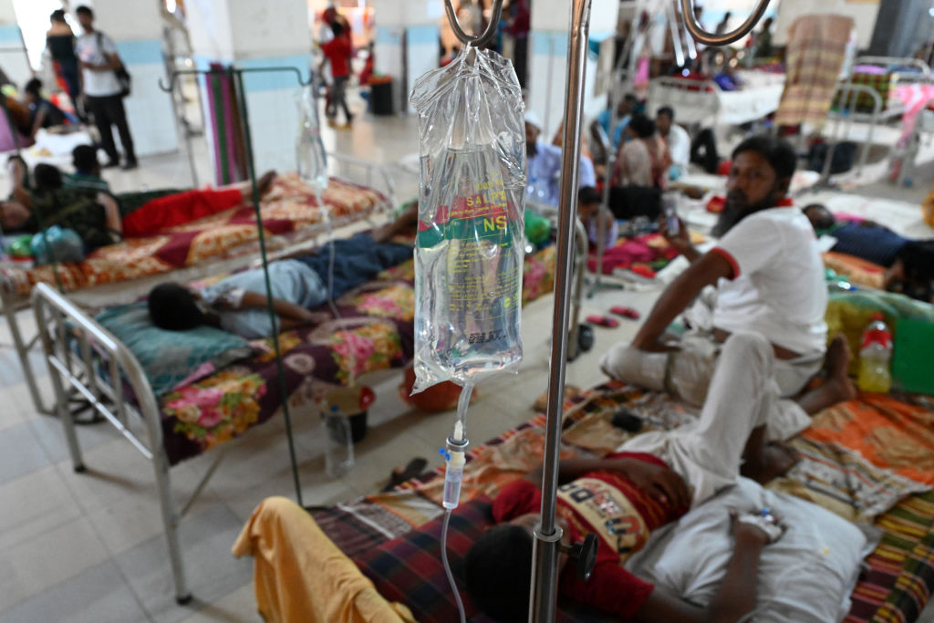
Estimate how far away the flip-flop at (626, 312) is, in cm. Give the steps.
Edges: (610, 308), (640, 316)
True size ≈ 19.3 cm
Size in pixels = √((640 − 610)² + (316 − 308)²) = 31 px
Focal length ≈ 660 px
Depth = focal length × true size ÷ size in pixels = 660 × 19.3 ÷ 31 = 410.9 cm
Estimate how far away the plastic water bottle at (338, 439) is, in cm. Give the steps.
Edges: (336, 411), (341, 476)
True size ≈ 27.2 cm
Size in pixels = √((341 − 336)² + (476 − 411)²) = 65 px
Depth = focal length × true size ÷ size in pixels = 660 × 27.2 ÷ 65 = 276.2 cm
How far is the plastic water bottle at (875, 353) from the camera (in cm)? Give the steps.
Edges: (876, 313), (873, 393)
True size ≈ 33.1 cm
Size in pixels = √((876 − 873)² + (393 − 313)²) = 80 px
Depth = focal length × true size ÷ size in pixels = 660 × 33.1 ÷ 80 = 273.1 cm
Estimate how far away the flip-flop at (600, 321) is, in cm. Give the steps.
Edges: (586, 317), (619, 324)
True size ≈ 20.4 cm
Size in pixels = √((619 − 586)² + (324 − 317)²) = 34 px
Depth = focal length × true size ÷ size in pixels = 660 × 20.4 ÷ 34 = 396.0 cm
